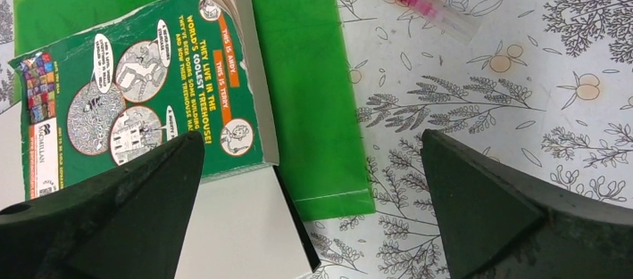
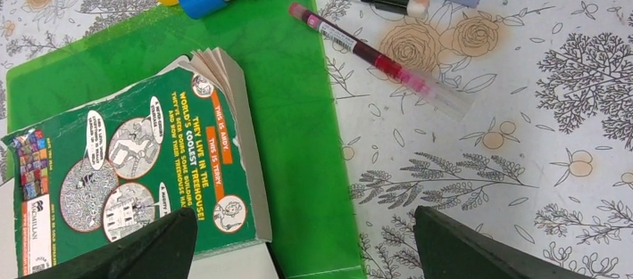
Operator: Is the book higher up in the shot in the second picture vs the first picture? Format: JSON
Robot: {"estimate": "no"}
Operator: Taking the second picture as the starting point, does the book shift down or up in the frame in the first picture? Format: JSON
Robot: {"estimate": "up"}
